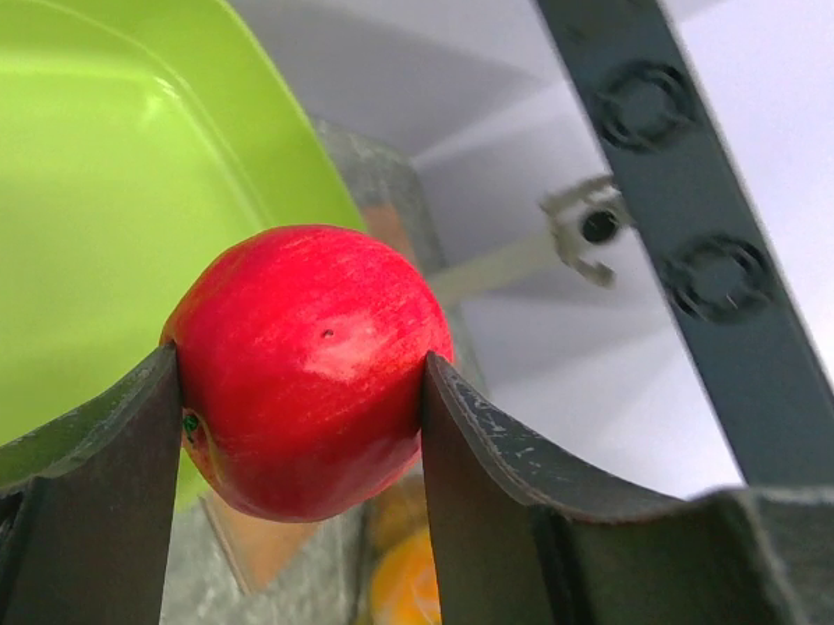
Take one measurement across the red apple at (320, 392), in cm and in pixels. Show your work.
True size ≈ 6.7 cm
Endpoints: (245, 242), (372, 495)
Size in pixels = √((372 - 245)² + (495 - 242)²) = 283 px
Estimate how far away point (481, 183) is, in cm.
85.4
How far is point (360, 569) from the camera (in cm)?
47.7
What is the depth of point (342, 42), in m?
0.57
